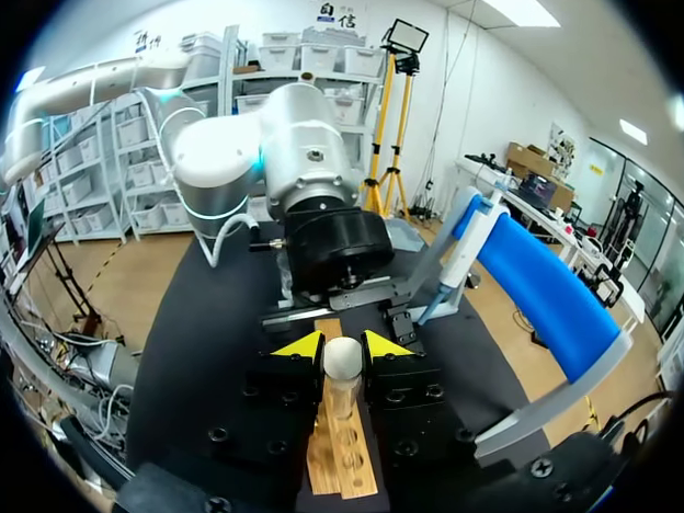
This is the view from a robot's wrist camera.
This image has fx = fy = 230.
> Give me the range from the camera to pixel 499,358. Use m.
The depth is 0.35 m.
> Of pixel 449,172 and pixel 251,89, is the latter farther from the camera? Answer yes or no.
no
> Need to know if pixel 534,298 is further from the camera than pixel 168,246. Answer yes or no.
no
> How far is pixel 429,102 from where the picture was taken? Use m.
About 1.91 m from the camera.
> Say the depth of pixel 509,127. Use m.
Roughly 2.13 m from the viewpoint.
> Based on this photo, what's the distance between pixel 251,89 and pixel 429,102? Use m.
About 1.77 m apart.
